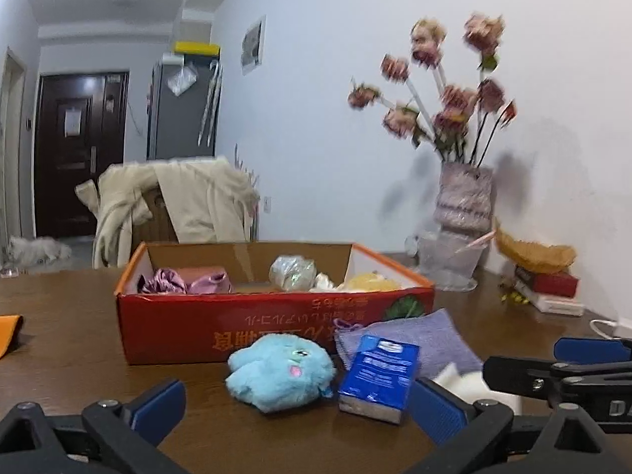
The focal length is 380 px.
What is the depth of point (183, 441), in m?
0.243
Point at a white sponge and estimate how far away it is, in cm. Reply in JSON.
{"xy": [463, 381], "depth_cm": 25.2}
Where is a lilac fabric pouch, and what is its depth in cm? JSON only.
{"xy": [401, 339], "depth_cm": 34.6}
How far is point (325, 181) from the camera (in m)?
1.493
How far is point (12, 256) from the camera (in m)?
2.741
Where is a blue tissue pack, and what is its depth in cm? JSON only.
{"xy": [379, 377], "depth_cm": 29.1}
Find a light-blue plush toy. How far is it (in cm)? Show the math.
Pixel: (280, 372)
Edges: (225, 383), (331, 361)
Span in the image = sqrt((331 - 225)^2 + (383 - 361)^2) = 108 px
Physical span: about 8.9 cm
Distance = focal length * physical span / span in the image = 380 * 8.9 / 108 = 31.3 cm
